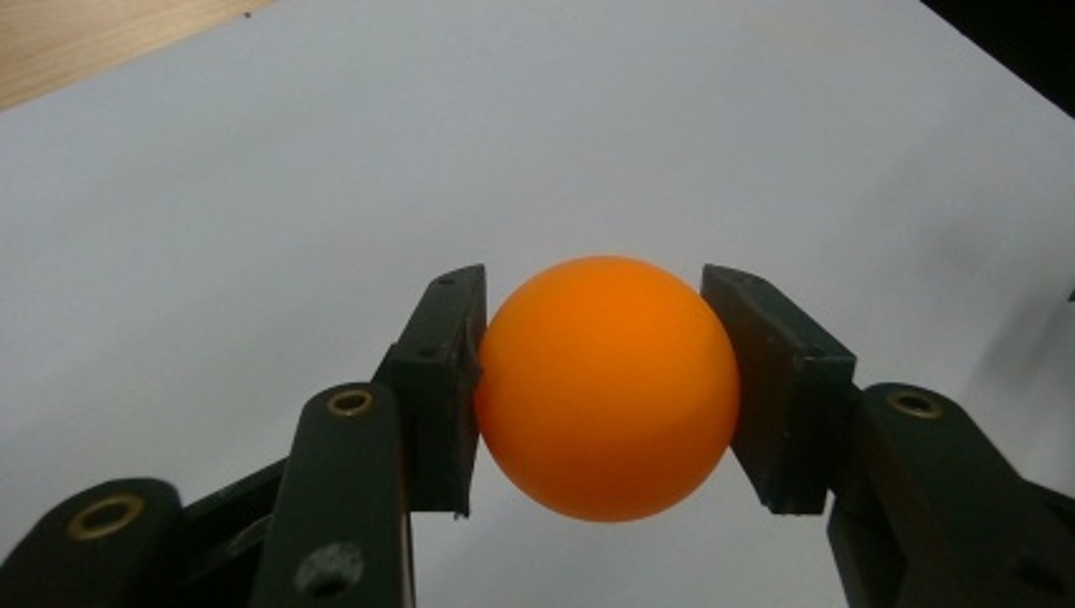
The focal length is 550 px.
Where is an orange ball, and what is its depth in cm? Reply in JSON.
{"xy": [607, 399], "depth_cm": 8.0}
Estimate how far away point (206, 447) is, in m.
0.19
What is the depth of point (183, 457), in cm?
18.9
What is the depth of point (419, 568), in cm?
19.0
